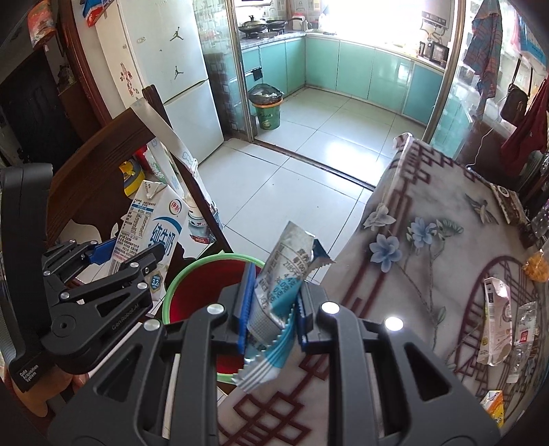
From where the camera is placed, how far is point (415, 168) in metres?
0.395

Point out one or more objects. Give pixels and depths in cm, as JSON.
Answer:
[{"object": "snack wrapper", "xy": [278, 295], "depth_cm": 8.8}]

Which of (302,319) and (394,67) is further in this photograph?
(394,67)

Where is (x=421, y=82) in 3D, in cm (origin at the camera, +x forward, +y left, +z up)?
(141.9, -150.3, 133.9)

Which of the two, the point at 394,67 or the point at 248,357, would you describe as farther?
the point at 394,67

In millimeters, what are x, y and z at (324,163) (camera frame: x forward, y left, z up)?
(1487, -373, 378)

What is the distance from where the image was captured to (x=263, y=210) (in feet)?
4.210

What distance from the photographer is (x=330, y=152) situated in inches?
61.50

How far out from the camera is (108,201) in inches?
12.42

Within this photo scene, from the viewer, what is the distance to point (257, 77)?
164.2cm

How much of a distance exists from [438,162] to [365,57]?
2050 mm

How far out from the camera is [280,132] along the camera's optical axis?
69.12 inches

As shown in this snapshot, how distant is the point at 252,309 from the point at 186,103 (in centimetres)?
148.2

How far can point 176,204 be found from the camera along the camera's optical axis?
0.189 meters

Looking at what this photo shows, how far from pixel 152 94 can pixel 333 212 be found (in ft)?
3.695

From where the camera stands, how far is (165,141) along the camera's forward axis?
14.12 inches

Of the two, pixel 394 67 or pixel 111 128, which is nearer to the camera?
pixel 111 128

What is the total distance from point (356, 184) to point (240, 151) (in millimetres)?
933
